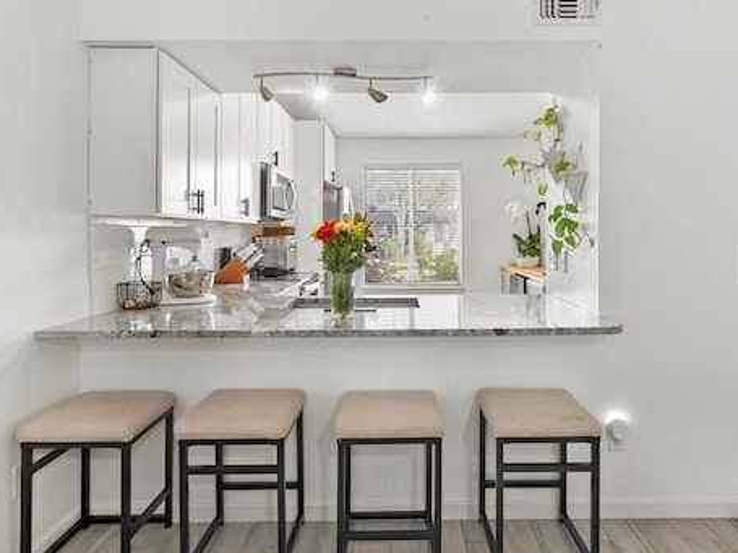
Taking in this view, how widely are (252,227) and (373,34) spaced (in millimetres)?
3133

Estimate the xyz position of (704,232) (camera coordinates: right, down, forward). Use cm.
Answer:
(146, -19, 252)

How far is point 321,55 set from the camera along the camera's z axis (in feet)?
8.84

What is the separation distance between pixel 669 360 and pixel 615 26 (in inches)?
57.6

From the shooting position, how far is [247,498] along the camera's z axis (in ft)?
8.78

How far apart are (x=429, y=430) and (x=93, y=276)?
169 centimetres

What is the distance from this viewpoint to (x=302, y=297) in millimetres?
3442

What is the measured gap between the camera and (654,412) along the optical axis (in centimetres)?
257

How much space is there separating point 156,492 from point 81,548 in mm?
337

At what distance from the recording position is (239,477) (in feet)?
8.84

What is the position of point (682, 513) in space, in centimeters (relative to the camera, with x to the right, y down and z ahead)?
(137, 104, 256)

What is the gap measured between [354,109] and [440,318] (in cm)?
312

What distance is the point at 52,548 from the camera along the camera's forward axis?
2.36 meters

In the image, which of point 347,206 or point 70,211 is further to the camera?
point 347,206

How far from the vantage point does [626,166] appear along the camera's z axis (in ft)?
8.27

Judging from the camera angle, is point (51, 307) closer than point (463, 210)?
Yes

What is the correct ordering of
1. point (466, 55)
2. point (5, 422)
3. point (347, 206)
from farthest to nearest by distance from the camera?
point (347, 206), point (466, 55), point (5, 422)

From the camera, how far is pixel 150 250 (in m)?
3.27

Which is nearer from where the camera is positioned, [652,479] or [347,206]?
[652,479]

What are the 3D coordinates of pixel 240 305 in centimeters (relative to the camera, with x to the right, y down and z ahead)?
(-65, 15, 314)

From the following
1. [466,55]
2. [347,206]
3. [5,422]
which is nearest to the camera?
[5,422]

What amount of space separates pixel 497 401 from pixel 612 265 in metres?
0.80

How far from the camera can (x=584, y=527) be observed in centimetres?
253
